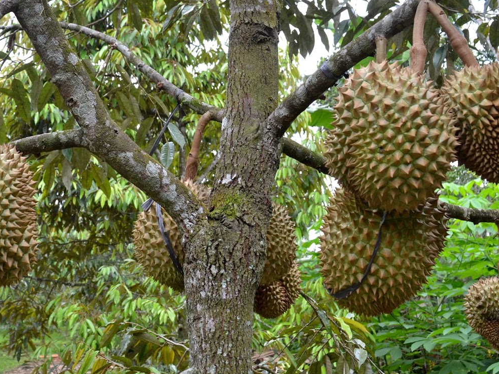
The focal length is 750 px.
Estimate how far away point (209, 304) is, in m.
1.346
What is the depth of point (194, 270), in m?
1.382
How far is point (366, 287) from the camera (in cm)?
153.8
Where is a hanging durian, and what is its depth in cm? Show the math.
Position in the image: (392, 133)
Edges: (386, 208), (423, 7)
Apparent span = √((423 - 386)² + (208 - 7)²) = 204 px
Physical span ≈ 38.1 cm
Depth = focal length · physical span / apparent span = 750 · 38.1 / 204 = 140.1 cm
